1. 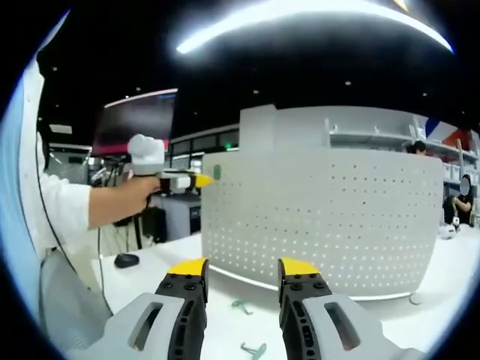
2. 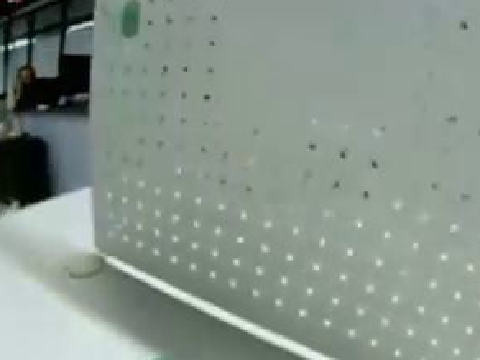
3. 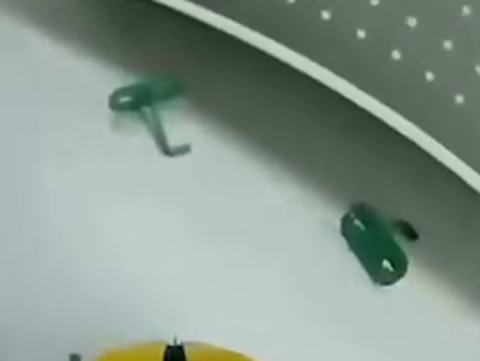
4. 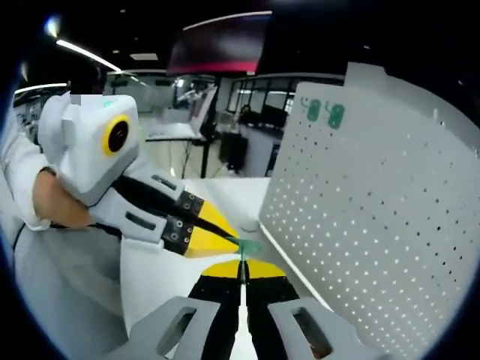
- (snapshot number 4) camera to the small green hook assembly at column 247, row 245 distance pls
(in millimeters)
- 141 millimeters
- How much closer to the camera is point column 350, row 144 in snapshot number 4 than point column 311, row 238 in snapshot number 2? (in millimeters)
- 95 millimeters
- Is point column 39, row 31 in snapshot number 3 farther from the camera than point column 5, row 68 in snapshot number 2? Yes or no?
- No
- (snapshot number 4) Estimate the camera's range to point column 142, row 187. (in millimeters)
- 121 millimeters
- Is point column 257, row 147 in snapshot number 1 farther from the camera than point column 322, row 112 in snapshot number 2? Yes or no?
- Yes
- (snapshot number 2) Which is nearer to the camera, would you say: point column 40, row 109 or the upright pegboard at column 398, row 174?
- The upright pegboard at column 398, row 174
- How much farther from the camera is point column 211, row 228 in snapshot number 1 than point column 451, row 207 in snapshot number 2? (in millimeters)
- 238 millimeters
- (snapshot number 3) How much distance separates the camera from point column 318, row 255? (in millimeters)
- 176 millimeters
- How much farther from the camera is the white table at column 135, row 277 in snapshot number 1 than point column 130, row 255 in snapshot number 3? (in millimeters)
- 171 millimeters
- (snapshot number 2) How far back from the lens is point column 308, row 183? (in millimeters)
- 288 millimeters
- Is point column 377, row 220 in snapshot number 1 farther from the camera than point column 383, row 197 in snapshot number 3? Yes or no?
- Yes
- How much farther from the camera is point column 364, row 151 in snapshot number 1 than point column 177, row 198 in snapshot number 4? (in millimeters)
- 135 millimeters
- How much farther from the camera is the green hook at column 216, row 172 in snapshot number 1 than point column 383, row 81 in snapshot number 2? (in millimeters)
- 215 millimeters
